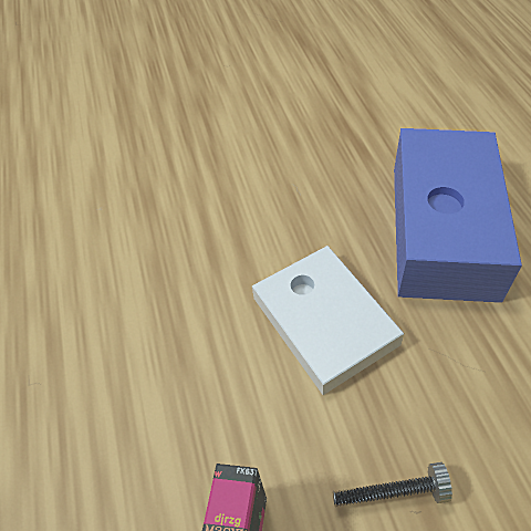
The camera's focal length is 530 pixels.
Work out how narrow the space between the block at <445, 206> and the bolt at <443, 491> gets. 8.1 centimetres
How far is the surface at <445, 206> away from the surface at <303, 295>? 8.3 centimetres
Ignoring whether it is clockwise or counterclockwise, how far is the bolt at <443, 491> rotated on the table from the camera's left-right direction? 5 deg
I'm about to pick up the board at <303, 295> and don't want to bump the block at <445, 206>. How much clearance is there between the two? 1.6 centimetres
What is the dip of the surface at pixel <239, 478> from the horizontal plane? 0 deg
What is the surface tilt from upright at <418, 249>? 90 deg
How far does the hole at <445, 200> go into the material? 0.5 centimetres
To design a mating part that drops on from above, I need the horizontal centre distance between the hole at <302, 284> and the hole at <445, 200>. 7.8 centimetres
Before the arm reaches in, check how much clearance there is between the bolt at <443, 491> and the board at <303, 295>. 4.1 centimetres
